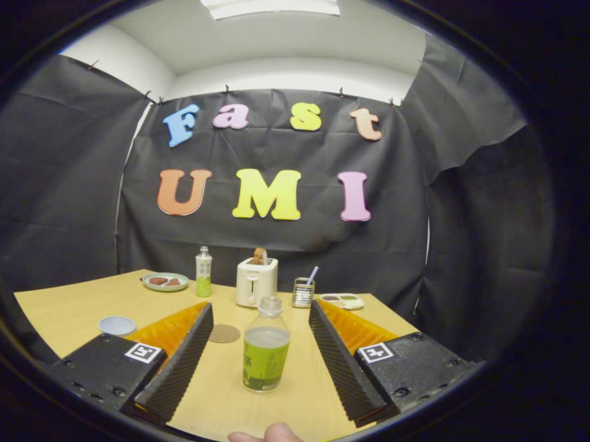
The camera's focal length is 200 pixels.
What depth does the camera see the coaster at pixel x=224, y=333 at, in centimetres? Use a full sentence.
In camera coordinates, the coaster at pixel x=224, y=333 has a depth of 36.3 cm.
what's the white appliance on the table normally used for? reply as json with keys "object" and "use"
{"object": "toaster", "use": "toasting slices of bread"}
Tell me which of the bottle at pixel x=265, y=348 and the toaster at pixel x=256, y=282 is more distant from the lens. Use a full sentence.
Depth comparison of the bottle at pixel x=265, y=348 and the toaster at pixel x=256, y=282: the farther is the toaster.
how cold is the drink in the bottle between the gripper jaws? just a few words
can't tell from a photo
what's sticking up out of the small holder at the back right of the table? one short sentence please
a pen-like stick is standing in the small holder.
